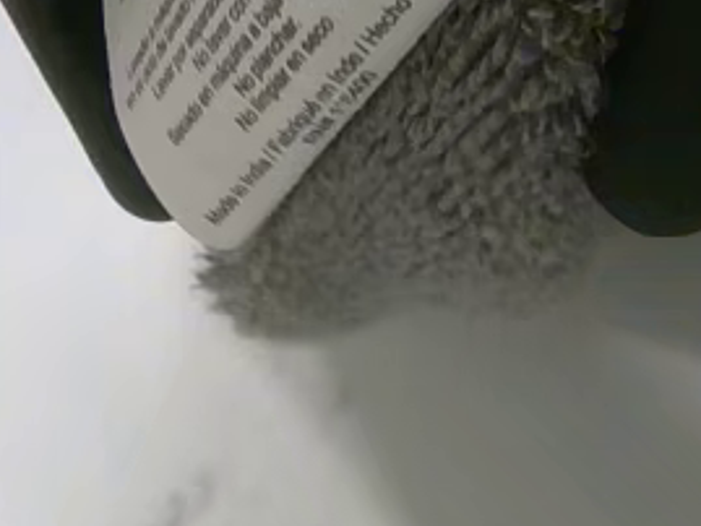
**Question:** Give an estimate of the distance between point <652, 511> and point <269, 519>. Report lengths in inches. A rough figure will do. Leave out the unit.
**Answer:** 3

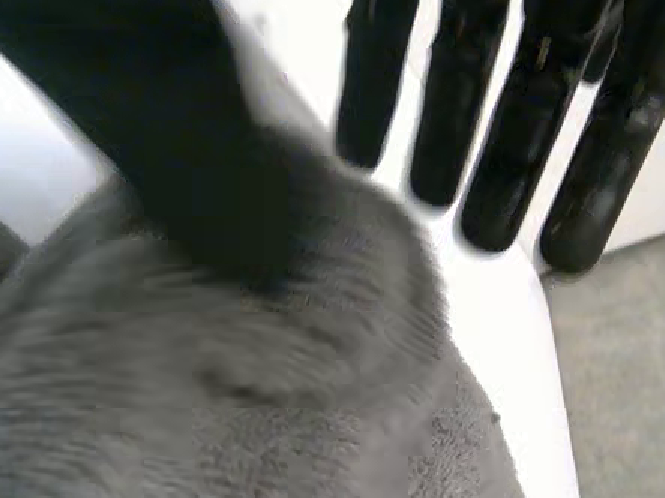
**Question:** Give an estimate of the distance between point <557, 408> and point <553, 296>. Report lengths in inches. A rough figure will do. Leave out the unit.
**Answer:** 8

